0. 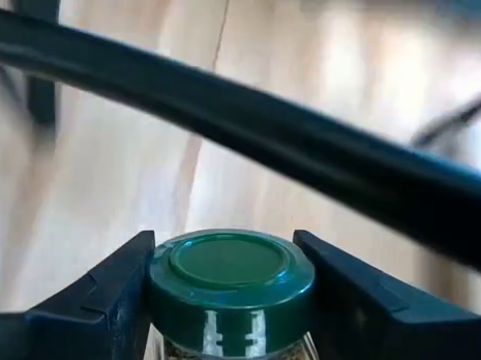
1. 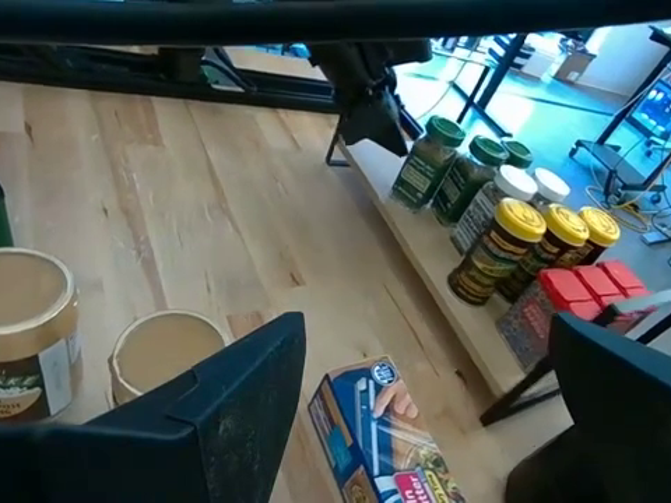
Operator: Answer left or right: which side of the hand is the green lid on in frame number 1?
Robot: right
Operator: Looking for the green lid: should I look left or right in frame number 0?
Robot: left
